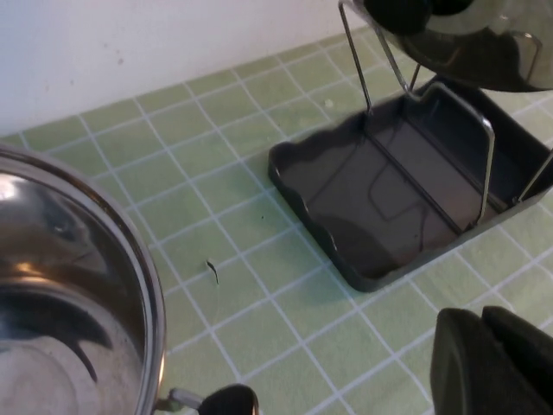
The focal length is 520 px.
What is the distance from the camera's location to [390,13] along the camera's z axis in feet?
0.846

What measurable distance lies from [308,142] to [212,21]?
14.3 cm

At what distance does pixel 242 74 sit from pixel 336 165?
0.152m

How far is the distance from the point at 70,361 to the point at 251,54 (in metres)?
0.350

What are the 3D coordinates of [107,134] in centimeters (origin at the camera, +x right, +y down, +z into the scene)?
(-15.2, -7.4, 48.1)

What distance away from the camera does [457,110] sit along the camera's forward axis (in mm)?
515

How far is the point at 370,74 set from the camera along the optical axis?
56.1 cm

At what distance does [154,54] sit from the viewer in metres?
0.476

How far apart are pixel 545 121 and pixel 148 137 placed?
1.296 feet

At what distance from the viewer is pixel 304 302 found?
1.290 ft

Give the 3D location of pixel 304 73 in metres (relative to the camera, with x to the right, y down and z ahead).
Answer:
(0.033, -0.149, 0.554)

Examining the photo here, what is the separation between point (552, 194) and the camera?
1.558 ft

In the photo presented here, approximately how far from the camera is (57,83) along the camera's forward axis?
1.465 ft

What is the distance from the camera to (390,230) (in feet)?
1.436

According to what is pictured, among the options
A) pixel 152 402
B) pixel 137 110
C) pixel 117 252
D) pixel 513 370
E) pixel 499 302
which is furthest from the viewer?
pixel 137 110

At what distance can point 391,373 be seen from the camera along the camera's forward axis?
0.364m

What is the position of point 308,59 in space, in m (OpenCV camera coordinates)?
(0.039, -0.169, 0.569)

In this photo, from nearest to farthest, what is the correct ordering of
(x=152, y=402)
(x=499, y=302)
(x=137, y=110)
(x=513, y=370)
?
(x=513, y=370) < (x=152, y=402) < (x=499, y=302) < (x=137, y=110)

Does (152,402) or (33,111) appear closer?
(152,402)

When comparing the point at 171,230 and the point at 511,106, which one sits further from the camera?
the point at 511,106

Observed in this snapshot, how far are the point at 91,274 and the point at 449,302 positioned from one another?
261mm

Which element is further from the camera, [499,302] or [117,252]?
[499,302]

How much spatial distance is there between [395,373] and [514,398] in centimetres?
30.2
